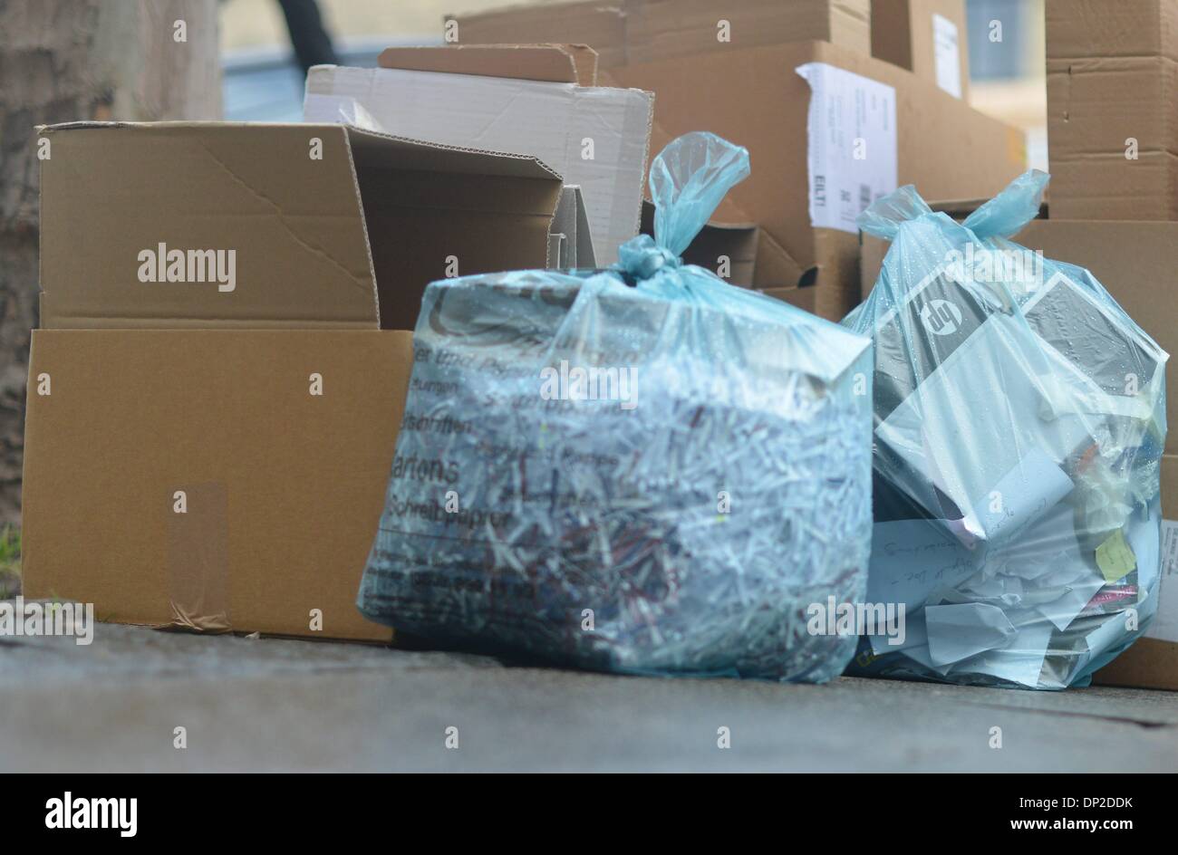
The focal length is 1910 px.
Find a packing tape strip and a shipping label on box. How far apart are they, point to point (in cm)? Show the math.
Packing tape strip: at (198, 557), depth ≈ 185.2 cm
Shipping label on box: at (847, 144), depth ≈ 246.8 cm
Offset in the image plane ≈ 86.6 cm
Depth offset = 246.8 − 185.2 = 61.6 cm
Total distance = √(offset in the image plane² + depth offset²) = √(86.6² + 61.6²) = 106.3 cm
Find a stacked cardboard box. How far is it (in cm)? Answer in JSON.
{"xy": [240, 358], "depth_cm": 184.0}
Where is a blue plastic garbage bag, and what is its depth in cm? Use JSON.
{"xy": [632, 463], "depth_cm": 163.7}
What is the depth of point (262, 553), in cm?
184.0
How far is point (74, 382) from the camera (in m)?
1.876
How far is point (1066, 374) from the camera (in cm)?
194.1
